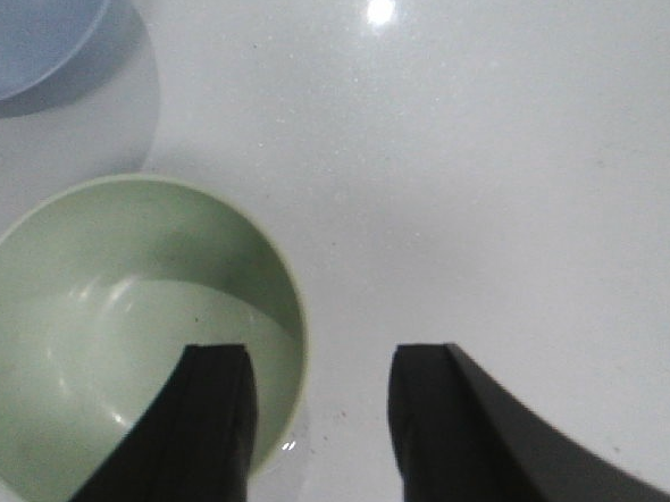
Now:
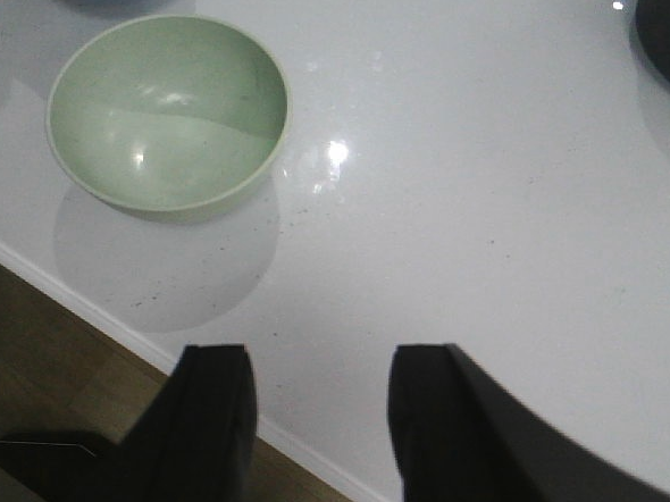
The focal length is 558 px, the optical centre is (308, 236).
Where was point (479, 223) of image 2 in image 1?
[600, 420]
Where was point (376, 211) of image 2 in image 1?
hidden
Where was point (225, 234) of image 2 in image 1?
hidden
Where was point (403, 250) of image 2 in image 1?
hidden
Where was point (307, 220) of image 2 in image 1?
[348, 430]
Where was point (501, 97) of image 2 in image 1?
[635, 192]
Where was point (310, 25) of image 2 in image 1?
[335, 87]
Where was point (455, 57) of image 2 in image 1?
[562, 123]
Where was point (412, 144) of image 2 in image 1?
[497, 290]
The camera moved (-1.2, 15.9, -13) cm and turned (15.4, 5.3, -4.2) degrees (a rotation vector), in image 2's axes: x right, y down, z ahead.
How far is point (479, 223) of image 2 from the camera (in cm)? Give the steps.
In image 1: (600, 420)
Lens distortion: small
Without the rotation = (600, 420) rotated by (-15.4, -5.3, 4.2) degrees = (552, 616)
Disparity in y = 616 − 223 = 393 px
Pixels from centre = 616 − 236 = 380 px
Depth = (focal length × move down − pixels from centre × move ahead) / disparity = (558 × 15.9 − 380 × (-13)) / 393 = (8872.2 − (-4940)) / 393 = 13812.2 / 393 = 35.1 cm
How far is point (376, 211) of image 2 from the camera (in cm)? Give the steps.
In image 1: hidden, so can't triangulate
Depth by eye ≈ 35.4 cm
